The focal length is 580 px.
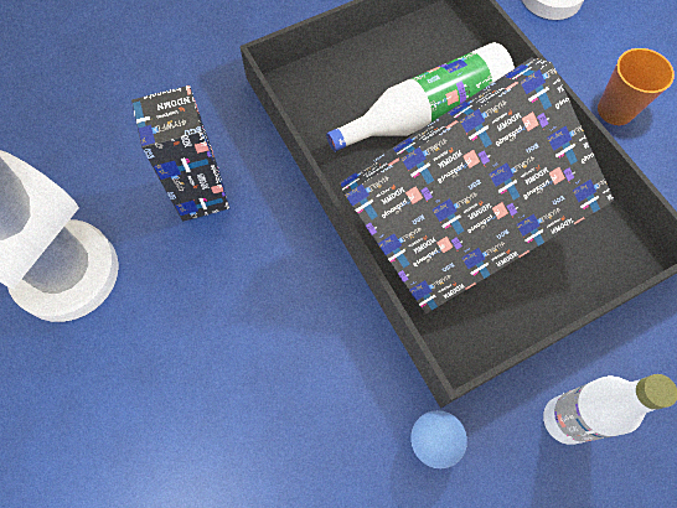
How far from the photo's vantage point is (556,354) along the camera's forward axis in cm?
77.9

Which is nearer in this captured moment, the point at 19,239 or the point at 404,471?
the point at 19,239

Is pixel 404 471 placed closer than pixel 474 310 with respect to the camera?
Yes

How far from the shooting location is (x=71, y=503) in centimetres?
70.4

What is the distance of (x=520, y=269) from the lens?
82.2 centimetres

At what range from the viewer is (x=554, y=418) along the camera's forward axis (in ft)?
2.328

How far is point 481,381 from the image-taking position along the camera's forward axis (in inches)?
27.17

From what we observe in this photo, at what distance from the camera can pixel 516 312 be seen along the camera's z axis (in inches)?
31.39

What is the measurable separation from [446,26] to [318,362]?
24.31 inches

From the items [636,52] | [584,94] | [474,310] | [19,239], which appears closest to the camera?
[19,239]

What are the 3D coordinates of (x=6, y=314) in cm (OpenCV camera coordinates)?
(-45.6, 8.3, 79.2)

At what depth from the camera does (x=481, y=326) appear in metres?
0.789

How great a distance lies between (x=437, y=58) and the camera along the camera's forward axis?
964mm

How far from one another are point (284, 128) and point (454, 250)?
31.5cm

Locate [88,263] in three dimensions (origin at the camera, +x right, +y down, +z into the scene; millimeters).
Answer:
(-340, 13, 784)

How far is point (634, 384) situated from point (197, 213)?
23.34 inches

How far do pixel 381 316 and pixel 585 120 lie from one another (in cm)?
41.6
